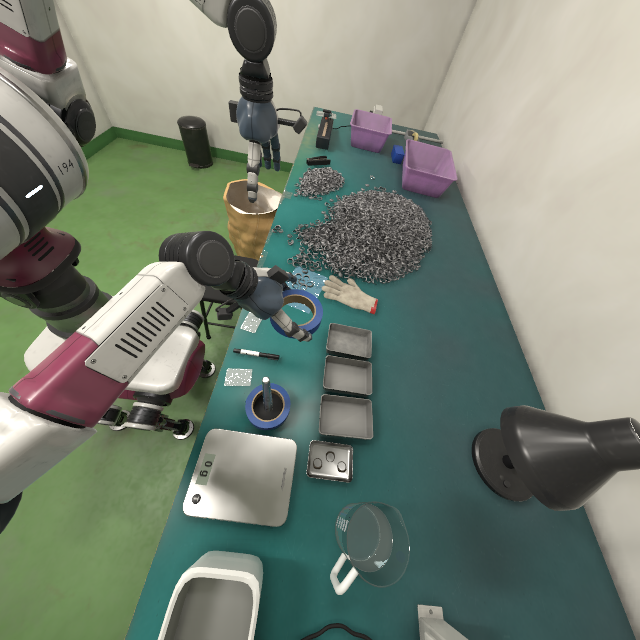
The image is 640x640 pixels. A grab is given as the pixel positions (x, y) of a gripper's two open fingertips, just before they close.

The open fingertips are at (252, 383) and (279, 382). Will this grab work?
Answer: Yes

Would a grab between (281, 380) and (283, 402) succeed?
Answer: No

